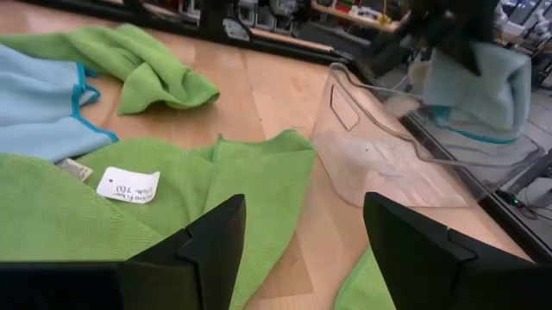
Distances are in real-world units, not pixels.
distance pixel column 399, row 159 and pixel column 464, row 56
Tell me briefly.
It comes to 0.192 meters.
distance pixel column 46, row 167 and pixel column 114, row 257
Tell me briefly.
It comes to 0.085 meters.
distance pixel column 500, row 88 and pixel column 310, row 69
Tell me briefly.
It comes to 0.428 meters.
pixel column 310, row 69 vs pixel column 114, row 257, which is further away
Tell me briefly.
I think pixel column 310, row 69.
